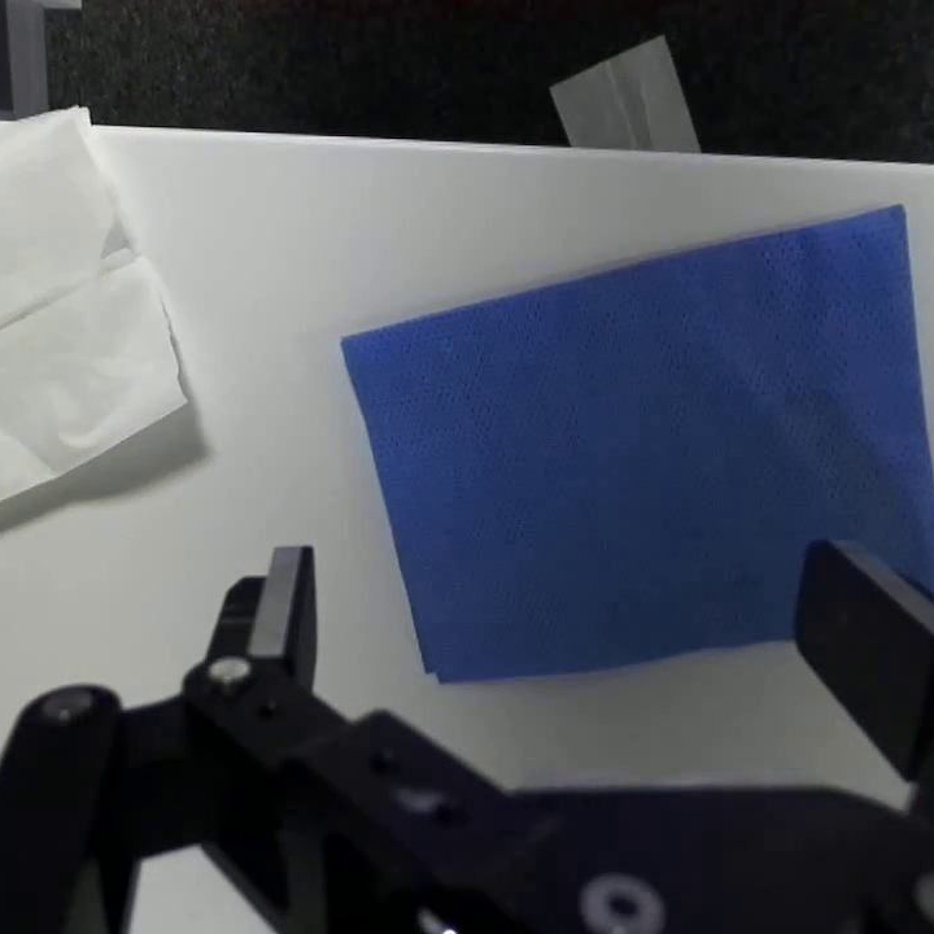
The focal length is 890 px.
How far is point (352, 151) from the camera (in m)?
0.41
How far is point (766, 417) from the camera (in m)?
0.40
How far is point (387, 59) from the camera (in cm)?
123.4
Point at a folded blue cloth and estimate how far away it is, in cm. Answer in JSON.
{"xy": [636, 440], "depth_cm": 41.4}
